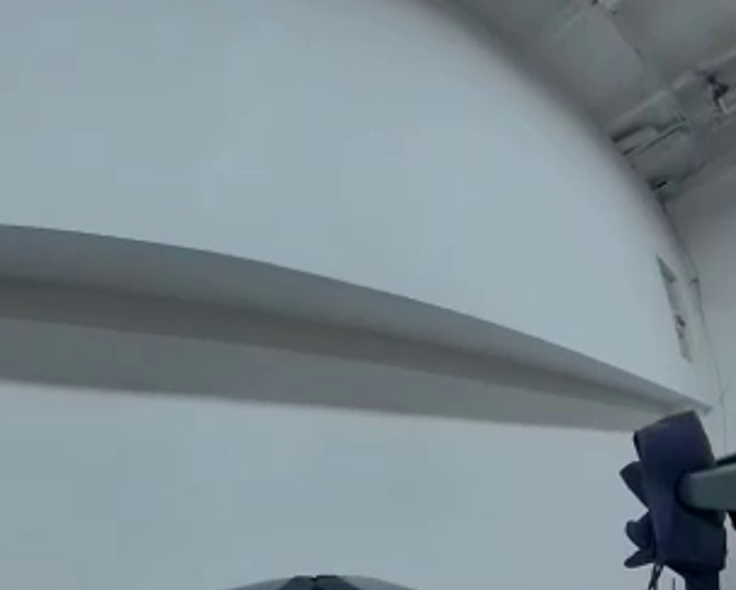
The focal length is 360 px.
Which of point <333, 142> and point <559, 244> is at the greater distance from the camera? Answer: Point <559, 244>
what depth is point <314, 464> at
A rough figure will do. Answer: 53 cm
Can you tell how far point <304, 343> is from the camera? A rough figure will do. Answer: 61 cm
I want to know how far point <304, 343> is from point <149, 253>. A rough figure will do. Answer: 29 cm
Compute the depth of point <202, 336> in camera coordinates. A rough figure will do. Answer: 52 cm
distance camera point <149, 253>
A rough figure will do. Answer: 41 cm
What's the camera's distance to point <23, 115>? A rough figure will do. Answer: 37 cm
